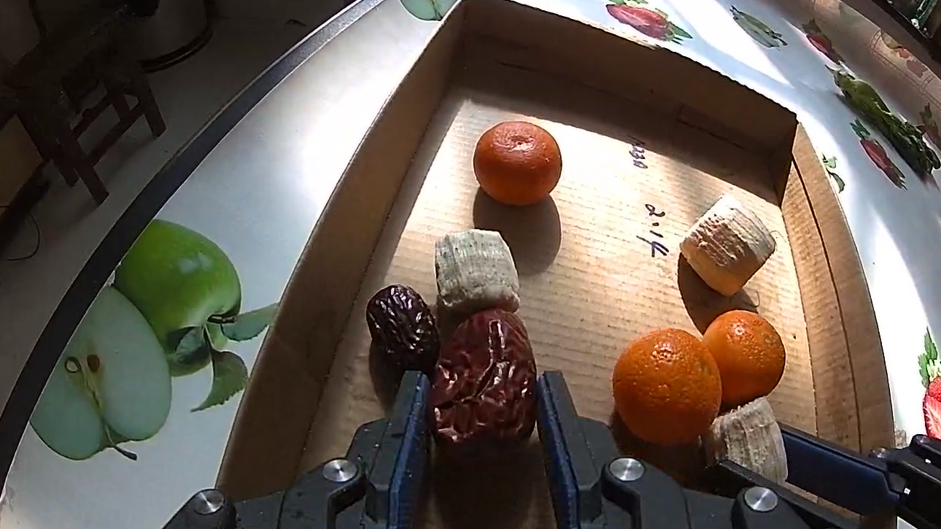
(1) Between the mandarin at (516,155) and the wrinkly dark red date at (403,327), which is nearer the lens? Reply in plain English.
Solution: Between the wrinkly dark red date at (403,327) and the mandarin at (516,155), the one more in the foreground is the wrinkly dark red date.
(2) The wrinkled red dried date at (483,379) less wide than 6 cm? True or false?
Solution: True
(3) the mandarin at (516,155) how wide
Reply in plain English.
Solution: The real width of the mandarin at (516,155) is roughly 3.2 cm.
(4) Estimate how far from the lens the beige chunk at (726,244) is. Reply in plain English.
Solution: The depth of the beige chunk at (726,244) is 14.6 cm.
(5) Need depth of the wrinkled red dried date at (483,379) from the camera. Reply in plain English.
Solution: The distance from the camera to the wrinkled red dried date at (483,379) is 11.0 cm.
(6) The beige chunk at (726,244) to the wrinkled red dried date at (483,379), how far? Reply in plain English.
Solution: Between the beige chunk at (726,244) and the wrinkled red dried date at (483,379), the distance is 10.2 cm.
